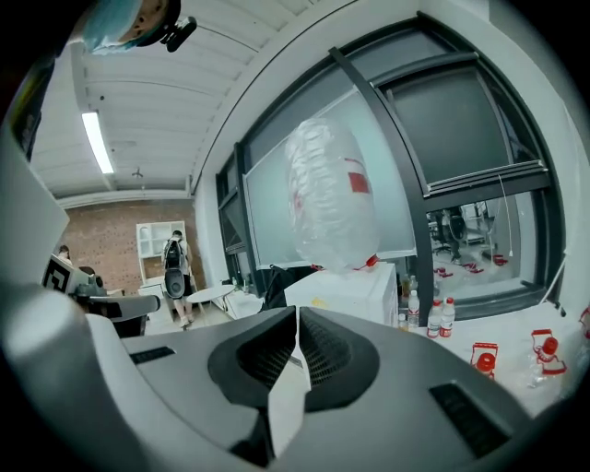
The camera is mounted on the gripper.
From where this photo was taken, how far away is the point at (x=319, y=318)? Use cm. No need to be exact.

The depth is 9 centimetres.

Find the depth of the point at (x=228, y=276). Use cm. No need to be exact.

Estimated at 245 centimetres.

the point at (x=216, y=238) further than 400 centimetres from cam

no

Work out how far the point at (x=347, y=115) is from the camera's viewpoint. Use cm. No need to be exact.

It's roughly 82 centimetres from the lens.

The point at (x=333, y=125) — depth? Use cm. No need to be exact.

About 35 centimetres from the camera.

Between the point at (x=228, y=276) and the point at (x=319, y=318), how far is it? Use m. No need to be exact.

My estimate is 2.80 metres.

